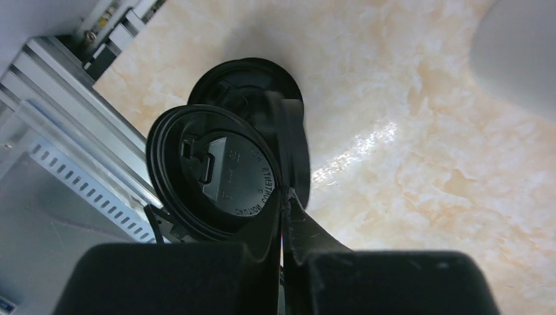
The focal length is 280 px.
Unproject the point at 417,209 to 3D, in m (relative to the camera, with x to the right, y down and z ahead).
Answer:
(0.157, 0.061, 0.329)

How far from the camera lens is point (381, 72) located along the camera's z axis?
0.856 feet

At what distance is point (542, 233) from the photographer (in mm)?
329

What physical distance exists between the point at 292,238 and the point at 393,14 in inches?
9.12

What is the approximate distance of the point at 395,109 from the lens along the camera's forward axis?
276 mm

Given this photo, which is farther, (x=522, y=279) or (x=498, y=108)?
(x=522, y=279)

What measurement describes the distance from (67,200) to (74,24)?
215 mm

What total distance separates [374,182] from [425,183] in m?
0.055

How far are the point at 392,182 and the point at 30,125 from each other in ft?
1.350

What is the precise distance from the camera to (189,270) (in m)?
0.031

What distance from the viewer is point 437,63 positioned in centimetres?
25.3

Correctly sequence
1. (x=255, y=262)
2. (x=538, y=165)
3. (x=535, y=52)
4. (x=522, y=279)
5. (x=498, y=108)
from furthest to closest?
(x=522, y=279) > (x=538, y=165) > (x=498, y=108) > (x=535, y=52) > (x=255, y=262)

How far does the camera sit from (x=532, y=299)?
0.381m

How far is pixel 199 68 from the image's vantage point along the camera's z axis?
0.274m

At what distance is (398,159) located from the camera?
0.985ft

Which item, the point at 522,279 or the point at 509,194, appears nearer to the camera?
the point at 509,194

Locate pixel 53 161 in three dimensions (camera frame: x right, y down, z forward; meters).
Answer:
(-0.275, 0.004, 0.336)
